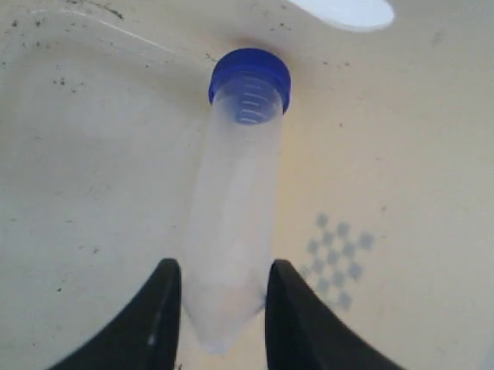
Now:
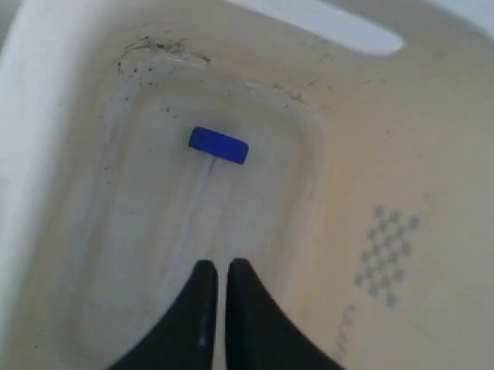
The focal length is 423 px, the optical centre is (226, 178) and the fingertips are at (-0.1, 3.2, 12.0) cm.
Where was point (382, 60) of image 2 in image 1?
[359, 37]
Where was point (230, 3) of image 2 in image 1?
out of view
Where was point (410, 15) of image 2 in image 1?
out of view
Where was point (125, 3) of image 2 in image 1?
out of view
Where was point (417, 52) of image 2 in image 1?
[411, 29]
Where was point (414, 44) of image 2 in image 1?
[409, 19]
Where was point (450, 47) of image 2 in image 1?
[456, 28]
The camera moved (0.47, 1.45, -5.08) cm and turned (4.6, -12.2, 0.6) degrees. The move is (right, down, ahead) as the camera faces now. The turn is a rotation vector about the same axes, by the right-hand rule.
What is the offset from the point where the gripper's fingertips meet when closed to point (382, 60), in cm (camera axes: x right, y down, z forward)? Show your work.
Match in image 1: (359, 37)
Lens distortion: small
Corrected for the turn = (359, 37) rotated by (-4.6, 12.2, -0.6) degrees = (460, 60)
Disparity in x = 460 − 382 = 78 px
Pixels from centre = 460 − 226 = 234 px
Depth = (focal length × move right − pixels from centre × move ahead) / disparity = (423 × 0.47 − 234 × (-5.08)) / 78 = (198.81 − (-1188.72)) / 78 = 1387.53 / 78 = 17.8 cm
Right of the camera = (x − centre x) × depth / focal length = (382 − 226) × 17.8 / 423 = 6.6 cm
Down from the camera = (y − centre y) × depth / focal length = (60 − 178) × 17.8 / 423 = -5.0 cm
Offset = (right, down, depth) − fingertips = (6.6, -5.0, 17.8) − (-0.1, 3.2, 12.0) = (6.7, -8.2, 5.8) cm
Is that point where the fingertips would close? no
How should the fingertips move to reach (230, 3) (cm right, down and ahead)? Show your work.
Match in image 1: out of view, so can't triangulate
Depth by eye ≈ 14.8 cm
Right of the camera = (x − centre x) × depth / focal length = (230 − 226) × 14.8 / 423 = 0.1 cm
Down from the camera = (y − centre y) × depth / focal length = (3 − 178) × 14.8 / 423 = -6.1 cm
Offset = (right, down, depth) − fingertips = (0.1, -6.1, 14.8) − (-0.1, 3.2, 12.0) = (0.2, -9.3, 2.8) cm
Is that point where the fingertips would close? no
